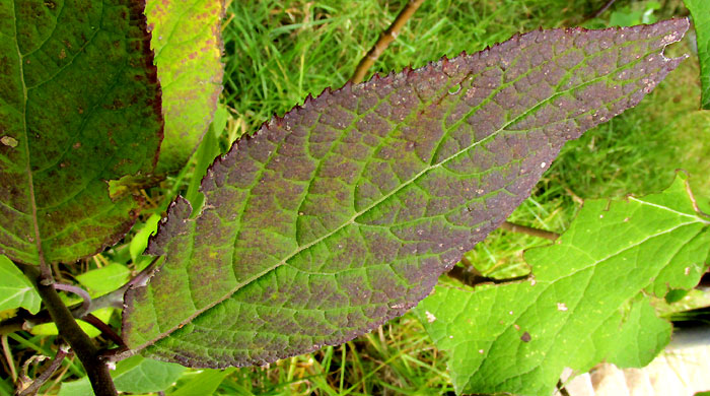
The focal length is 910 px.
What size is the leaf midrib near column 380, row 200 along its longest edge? 15.8 centimetres
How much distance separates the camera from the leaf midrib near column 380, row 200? 22.9 centimetres
